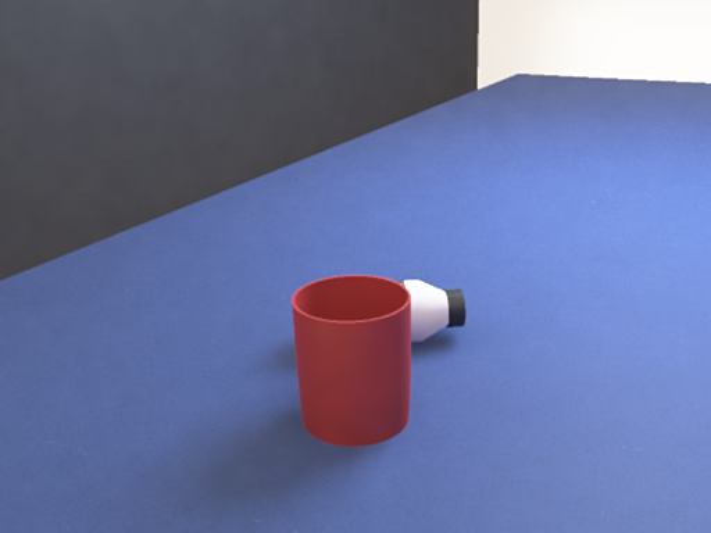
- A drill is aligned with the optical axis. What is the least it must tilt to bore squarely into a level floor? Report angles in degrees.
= 69
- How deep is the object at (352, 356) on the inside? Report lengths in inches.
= 3.2
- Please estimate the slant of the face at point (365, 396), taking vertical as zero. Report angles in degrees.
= 1
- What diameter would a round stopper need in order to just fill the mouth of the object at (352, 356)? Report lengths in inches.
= 2.8
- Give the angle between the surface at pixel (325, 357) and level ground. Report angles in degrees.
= 90
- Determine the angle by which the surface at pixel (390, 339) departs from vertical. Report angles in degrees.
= 0
